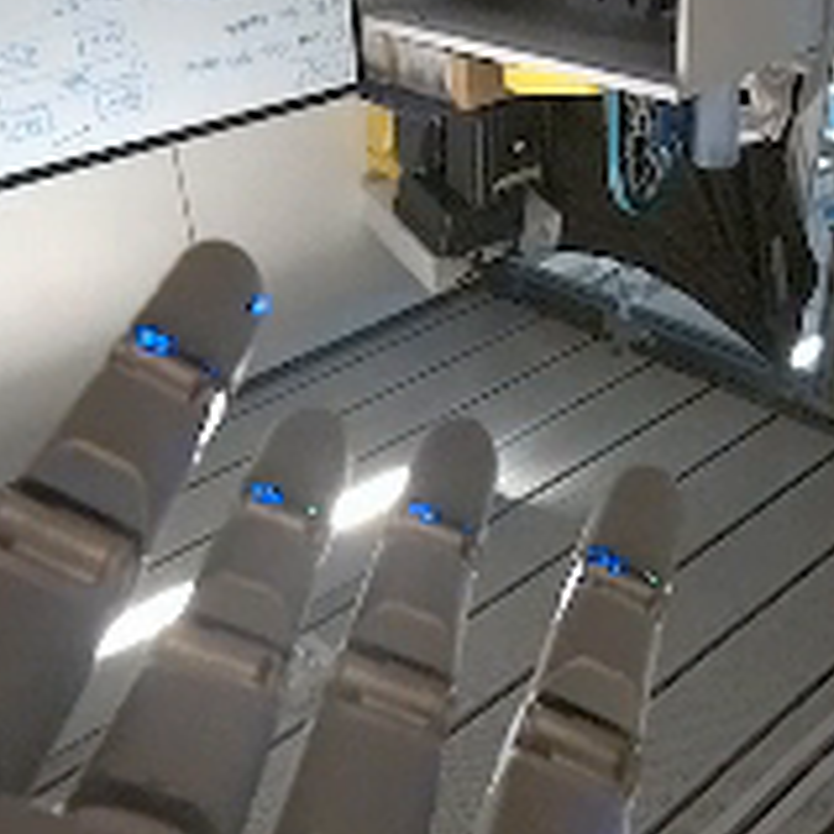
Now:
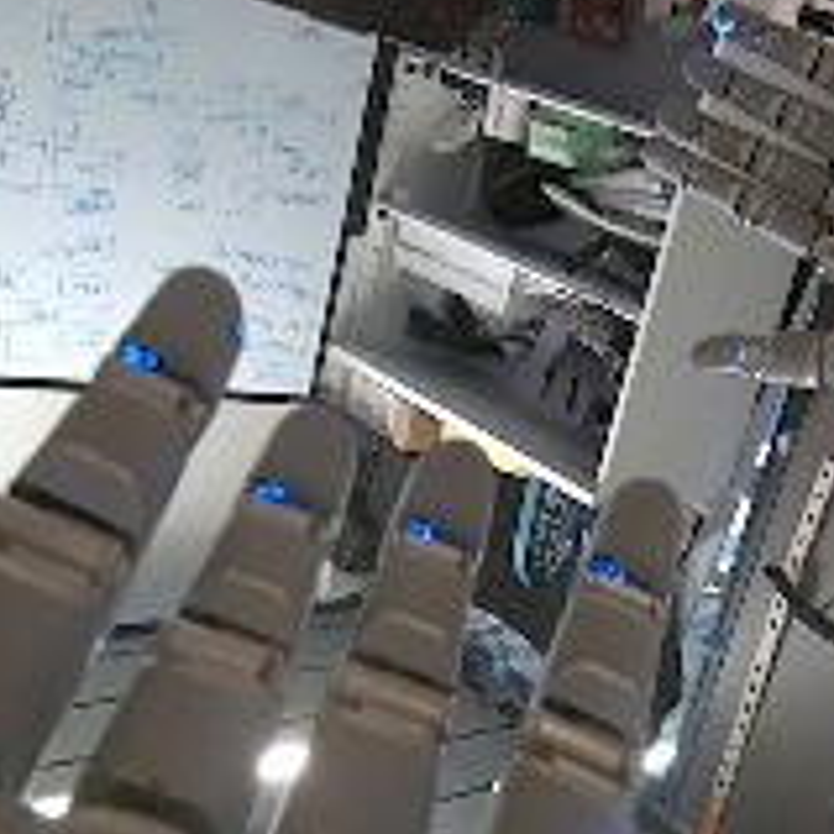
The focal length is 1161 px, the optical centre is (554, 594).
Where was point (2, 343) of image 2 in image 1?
[46, 127]
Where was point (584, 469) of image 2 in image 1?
[663, 66]
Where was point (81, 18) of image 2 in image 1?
out of view
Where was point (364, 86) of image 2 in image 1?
out of view
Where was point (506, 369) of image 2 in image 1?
out of view
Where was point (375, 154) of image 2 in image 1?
out of view
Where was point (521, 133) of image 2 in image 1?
out of view
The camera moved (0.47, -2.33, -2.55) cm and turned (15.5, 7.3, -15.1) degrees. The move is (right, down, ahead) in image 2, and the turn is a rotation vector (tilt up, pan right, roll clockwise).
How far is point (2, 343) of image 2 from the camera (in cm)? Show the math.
In image 1: (46, 127)
Lens distortion: small, but non-square pixels can throw off triangulation
Depth by eye ≈ 218.7 cm
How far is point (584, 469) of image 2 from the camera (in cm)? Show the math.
In image 1: (663, 66)
Lens distortion: small, but non-square pixels can throw off triangulation
Depth by eye ≈ 232.7 cm
